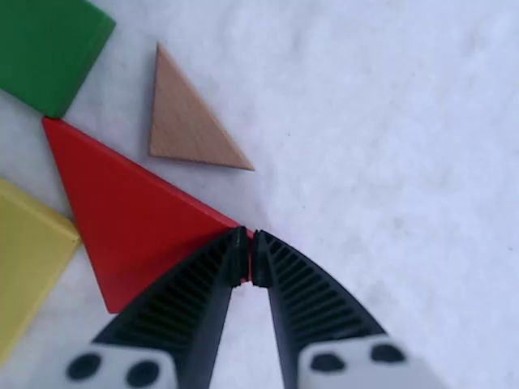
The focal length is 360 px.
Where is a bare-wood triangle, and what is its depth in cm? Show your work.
Pixel: (186, 121)
Endpoints: (148, 148), (207, 105)
Apparent span = √((207 - 148)² + (148 - 105)²) = 73 px
True span ≈ 2.3 cm
Distance from the camera = focal length × true span / apparent span = 360 × 2.3 / 73 = 11.3 cm
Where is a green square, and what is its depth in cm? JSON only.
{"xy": [44, 48], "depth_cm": 10.9}
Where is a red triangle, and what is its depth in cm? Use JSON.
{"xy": [129, 220], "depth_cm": 11.9}
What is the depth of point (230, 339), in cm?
14.0
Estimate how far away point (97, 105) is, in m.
0.122
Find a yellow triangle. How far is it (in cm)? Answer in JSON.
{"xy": [23, 258], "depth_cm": 12.1}
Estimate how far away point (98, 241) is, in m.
0.121
